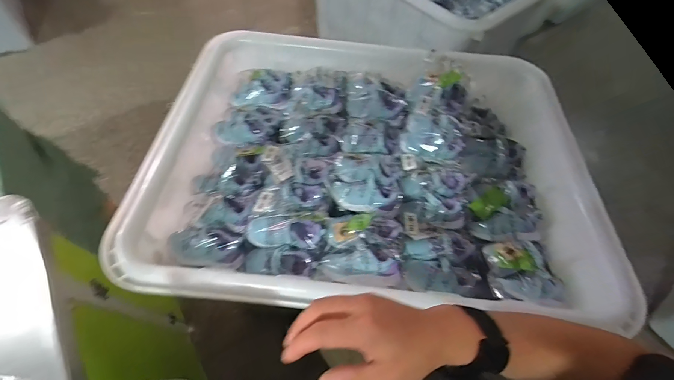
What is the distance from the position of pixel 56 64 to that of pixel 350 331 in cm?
267.4

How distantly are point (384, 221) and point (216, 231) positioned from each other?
36.5 cm

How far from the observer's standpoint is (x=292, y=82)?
899mm

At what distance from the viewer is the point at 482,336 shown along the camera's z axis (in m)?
0.29

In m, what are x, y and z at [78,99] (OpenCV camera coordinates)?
(-1.604, -0.561, 1.863)

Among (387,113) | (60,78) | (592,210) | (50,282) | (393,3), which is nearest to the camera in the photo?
(50,282)

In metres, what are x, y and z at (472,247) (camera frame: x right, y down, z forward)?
(0.308, 0.132, 0.685)

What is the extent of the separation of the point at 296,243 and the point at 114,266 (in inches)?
12.74

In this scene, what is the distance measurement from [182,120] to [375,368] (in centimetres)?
67.0

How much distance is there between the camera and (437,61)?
0.86 m

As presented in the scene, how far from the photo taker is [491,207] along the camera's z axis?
2.318 ft

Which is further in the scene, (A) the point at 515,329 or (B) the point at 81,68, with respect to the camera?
(B) the point at 81,68

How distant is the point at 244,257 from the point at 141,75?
2.18m

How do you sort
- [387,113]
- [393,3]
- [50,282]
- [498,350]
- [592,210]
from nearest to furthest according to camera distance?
[498,350]
[50,282]
[592,210]
[387,113]
[393,3]

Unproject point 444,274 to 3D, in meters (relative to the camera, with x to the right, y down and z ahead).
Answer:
(0.226, 0.178, 0.632)

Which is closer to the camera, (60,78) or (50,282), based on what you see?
(50,282)

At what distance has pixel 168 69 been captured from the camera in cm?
226.4

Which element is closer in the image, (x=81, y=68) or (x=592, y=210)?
(x=592, y=210)

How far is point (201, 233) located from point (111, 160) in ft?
3.90

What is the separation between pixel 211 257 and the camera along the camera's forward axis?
24.77 inches

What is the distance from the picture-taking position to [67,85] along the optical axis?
1962mm

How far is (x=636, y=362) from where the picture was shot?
29.7 centimetres

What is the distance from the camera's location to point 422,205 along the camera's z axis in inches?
28.21
